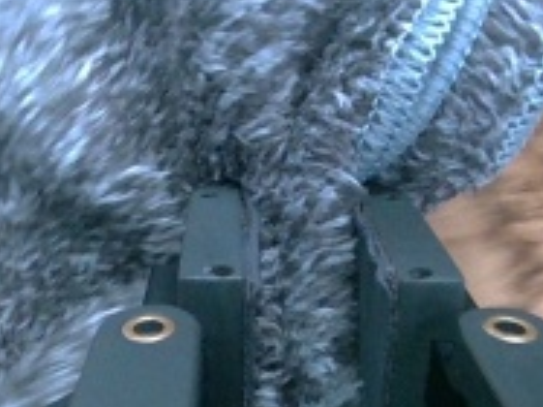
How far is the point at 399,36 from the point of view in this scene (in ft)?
0.306

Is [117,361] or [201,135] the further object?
[201,135]

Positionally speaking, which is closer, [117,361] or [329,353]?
[117,361]

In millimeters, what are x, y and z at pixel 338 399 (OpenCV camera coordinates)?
(10, 28, 89)

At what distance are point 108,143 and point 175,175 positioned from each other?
0.013m

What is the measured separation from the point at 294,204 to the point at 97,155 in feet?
0.124

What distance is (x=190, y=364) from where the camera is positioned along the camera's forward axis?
67mm

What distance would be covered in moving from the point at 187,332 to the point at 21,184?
0.180 ft

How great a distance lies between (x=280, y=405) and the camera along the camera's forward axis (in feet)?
0.303

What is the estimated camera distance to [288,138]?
10.2cm

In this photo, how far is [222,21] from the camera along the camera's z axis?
0.100 meters

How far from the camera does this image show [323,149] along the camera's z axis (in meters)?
0.099

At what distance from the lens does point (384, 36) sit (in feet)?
0.310

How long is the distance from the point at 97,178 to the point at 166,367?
5.3 cm

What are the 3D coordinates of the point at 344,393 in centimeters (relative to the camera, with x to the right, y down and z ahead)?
(1.0, 2.7, 9.0)

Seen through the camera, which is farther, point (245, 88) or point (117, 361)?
point (245, 88)

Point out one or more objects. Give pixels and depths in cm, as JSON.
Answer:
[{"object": "stitched hem", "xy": [454, 45], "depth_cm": 9.5}, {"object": "grey fleece garment", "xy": [120, 140], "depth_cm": 11.3}]

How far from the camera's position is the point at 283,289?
0.317 feet
